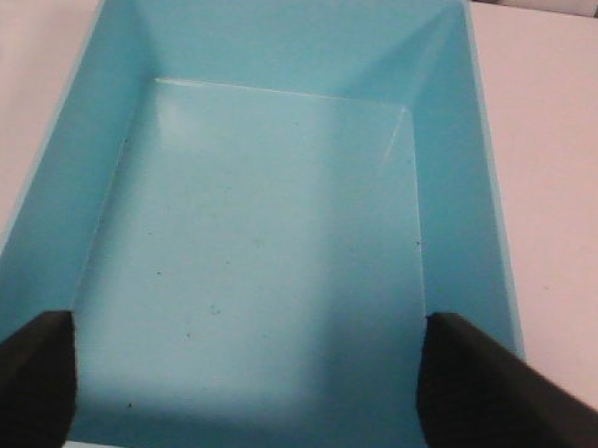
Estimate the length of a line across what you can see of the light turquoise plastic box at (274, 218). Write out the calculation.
Real span ≈ 23.2 cm
Opposite edges: (29, 186), (505, 250)
Apparent span = √((505 - 29)² + (250 - 186)²) = 480 px
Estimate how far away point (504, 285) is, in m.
0.279
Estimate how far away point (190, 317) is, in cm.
36.4
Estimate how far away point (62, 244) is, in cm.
34.1
